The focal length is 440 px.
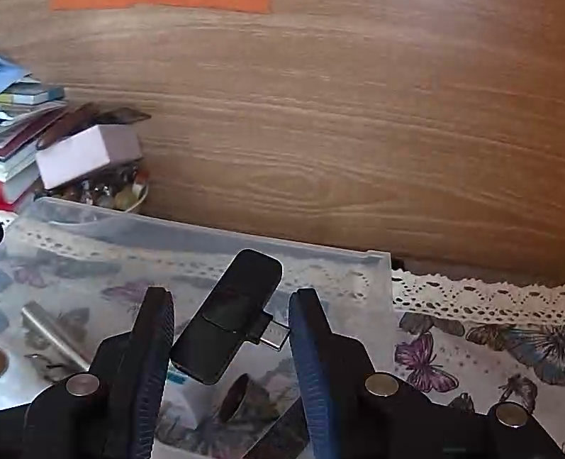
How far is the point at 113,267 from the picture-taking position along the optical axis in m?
0.344

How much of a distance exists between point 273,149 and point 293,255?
0.134 metres

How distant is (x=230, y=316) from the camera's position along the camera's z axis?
0.376 ft

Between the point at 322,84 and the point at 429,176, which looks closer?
the point at 322,84

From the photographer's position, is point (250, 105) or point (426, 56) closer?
point (426, 56)

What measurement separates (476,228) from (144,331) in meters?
0.370

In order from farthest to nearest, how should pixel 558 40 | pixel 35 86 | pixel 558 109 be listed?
pixel 35 86
pixel 558 109
pixel 558 40

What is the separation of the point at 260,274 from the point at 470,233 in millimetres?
329

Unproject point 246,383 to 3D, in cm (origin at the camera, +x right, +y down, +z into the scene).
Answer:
(-2.0, 9.3, 25.2)

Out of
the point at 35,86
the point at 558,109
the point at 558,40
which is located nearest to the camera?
the point at 558,40

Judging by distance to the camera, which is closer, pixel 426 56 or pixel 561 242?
pixel 426 56

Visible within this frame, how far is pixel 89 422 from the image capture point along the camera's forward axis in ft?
0.221

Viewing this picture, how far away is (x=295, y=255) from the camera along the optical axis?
0.282m

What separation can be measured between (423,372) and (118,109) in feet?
1.112

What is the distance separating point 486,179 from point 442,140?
5.8 centimetres

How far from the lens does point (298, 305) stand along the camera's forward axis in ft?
0.371

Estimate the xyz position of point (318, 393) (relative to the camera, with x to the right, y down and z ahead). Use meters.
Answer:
(0.008, 0.033, 0.083)

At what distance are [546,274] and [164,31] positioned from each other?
1.443 feet

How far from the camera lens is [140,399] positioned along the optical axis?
0.243ft

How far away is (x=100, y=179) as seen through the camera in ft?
1.163

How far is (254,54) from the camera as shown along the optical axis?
0.338 meters

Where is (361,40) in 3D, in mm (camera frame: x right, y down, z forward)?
(66, -147, 320)

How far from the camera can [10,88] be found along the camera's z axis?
34.2cm
